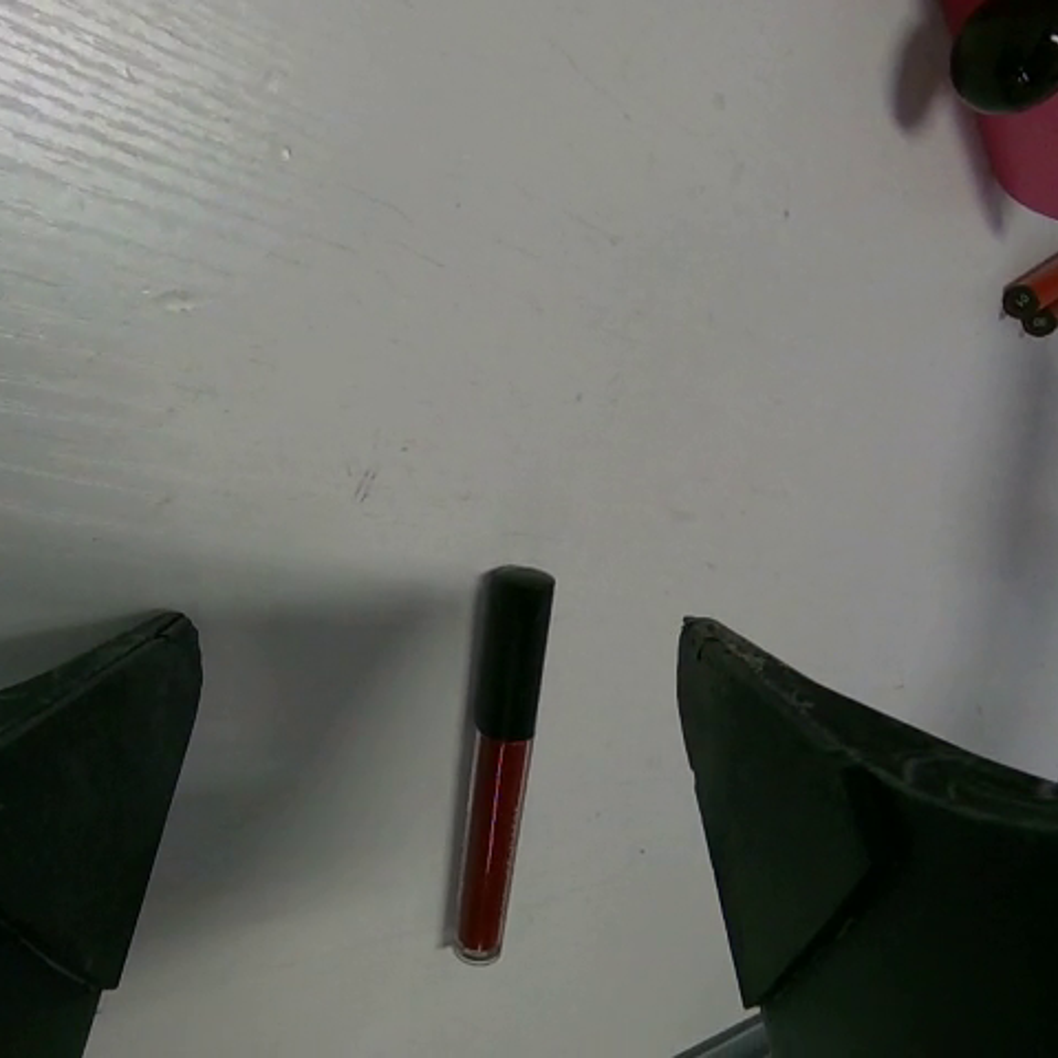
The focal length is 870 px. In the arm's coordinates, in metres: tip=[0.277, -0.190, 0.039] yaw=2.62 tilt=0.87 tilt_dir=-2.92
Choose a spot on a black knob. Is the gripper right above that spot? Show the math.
Black knob: at (1017, 54)
Spot straight below the gripper: (343, 586)
Gap right in the picture ≈ 0.181 m
Gap up in the picture ≈ 0.109 m
Picture right, in the arm's axes = (cos(yaw), sin(yaw)) = (cos(2.62), sin(2.62)) = (-0.867, 0.498)
Picture up, in the arm's axes = (-sin(yaw), cos(yaw)) = (-0.498, -0.867)
Move = gap right × picture right + gap up × picture up = 0.181 × (-0.867, 0.498) + 0.109 × (-0.498, -0.867) = (-0.211, -0.004) m
Goal = tip + move = (0.277, -0.190) + (-0.211, -0.004) = (0.066, -0.194) m
Length of the move = √((-0.211)² + (-0.004)²) = 0.211 m
Lined up (within 0.02 m)? 0.211 ≥ 0.02, so no
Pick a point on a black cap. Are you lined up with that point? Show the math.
Black cap: at (516, 596)
Spot straight below the gripper: (343, 586)
Gap right in the picture ≈ 0.038 m
Gap up in the picture ≈ -0.009 m
Picture right, in the arm's axes = (cos(yaw), sin(yaw)) = (cos(2.62), sin(2.62)) = (-0.867, 0.498)
Picture up, in the arm's axes = (-sin(yaw), cos(yaw)) = (-0.498, -0.867)
Move = gap right × picture right + gap up × picture up = 0.038 × (-0.867, 0.498) + (-0.009) × (-0.498, -0.867) = (-0.028, 0.027) m
Goal = tip + move = (0.277, -0.190) + (-0.028, 0.027) = (0.249, -0.163) m
Length of the move = √((-0.028)² + 0.027²) = 0.039 m
Lined up (within 0.02 m)? 0.039 ≥ 0.02, so no
